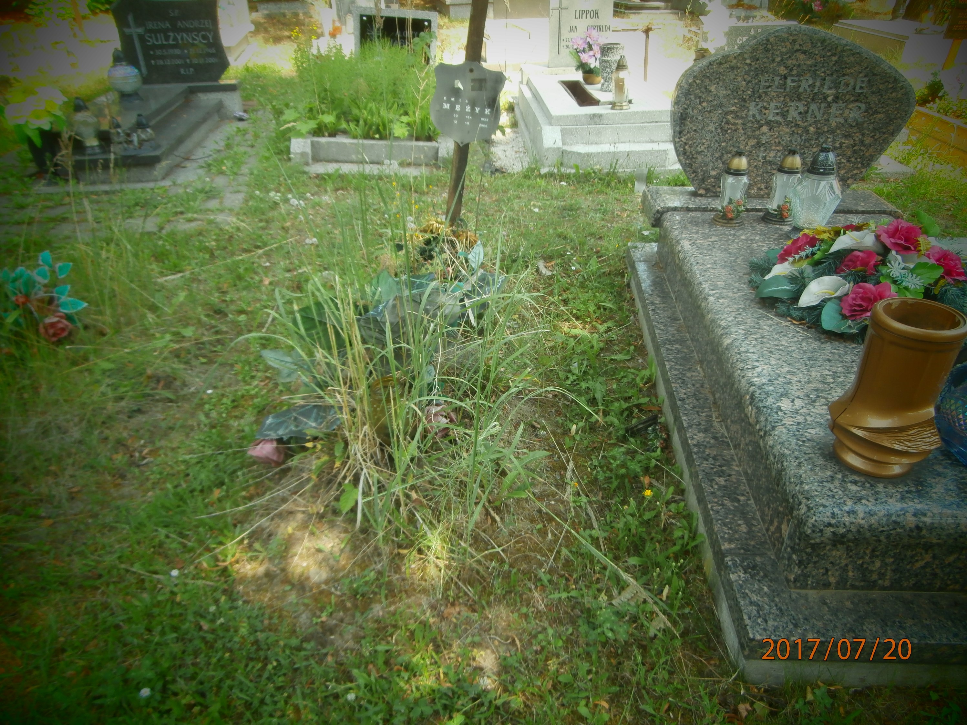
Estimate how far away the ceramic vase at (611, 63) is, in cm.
422.8
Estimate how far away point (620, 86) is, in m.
3.789
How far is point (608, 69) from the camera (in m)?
4.155
